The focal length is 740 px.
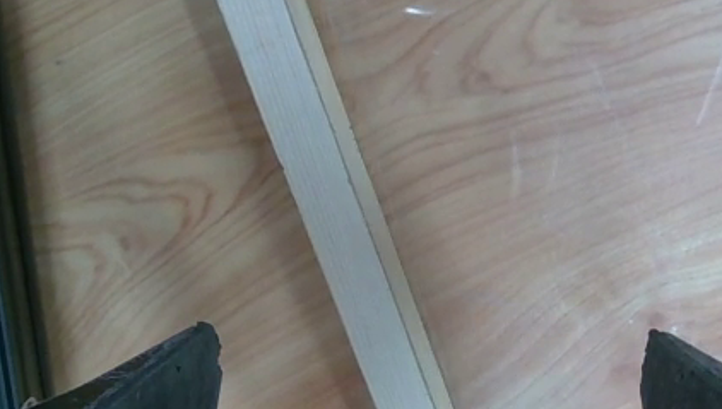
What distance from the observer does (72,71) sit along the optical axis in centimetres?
20.8

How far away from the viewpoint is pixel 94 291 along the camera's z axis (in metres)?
0.215

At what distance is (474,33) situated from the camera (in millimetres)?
209

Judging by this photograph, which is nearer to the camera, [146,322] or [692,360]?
[692,360]

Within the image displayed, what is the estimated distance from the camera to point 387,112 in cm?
21.1

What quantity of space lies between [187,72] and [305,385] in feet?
0.313

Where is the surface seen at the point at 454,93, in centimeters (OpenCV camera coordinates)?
(2.7, -3.1, 21.1)

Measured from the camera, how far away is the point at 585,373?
0.223 metres

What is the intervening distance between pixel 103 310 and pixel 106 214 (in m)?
0.028

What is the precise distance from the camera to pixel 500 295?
21.9 cm

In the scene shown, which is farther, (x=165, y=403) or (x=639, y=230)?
(x=639, y=230)

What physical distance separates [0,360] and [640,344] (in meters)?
0.178

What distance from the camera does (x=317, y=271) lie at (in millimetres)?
217

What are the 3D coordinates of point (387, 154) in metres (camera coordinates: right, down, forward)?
(0.008, -0.014, 0.213)

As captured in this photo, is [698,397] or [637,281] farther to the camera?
[637,281]

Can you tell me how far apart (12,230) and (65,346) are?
4.5 centimetres

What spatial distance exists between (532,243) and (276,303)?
78 millimetres

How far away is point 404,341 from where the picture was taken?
21.5 cm

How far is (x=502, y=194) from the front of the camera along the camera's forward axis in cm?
21.5

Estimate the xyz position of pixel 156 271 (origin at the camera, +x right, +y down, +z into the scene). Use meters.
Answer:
(-0.057, 0.019, 0.215)

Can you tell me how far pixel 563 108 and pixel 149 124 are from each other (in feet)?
0.381
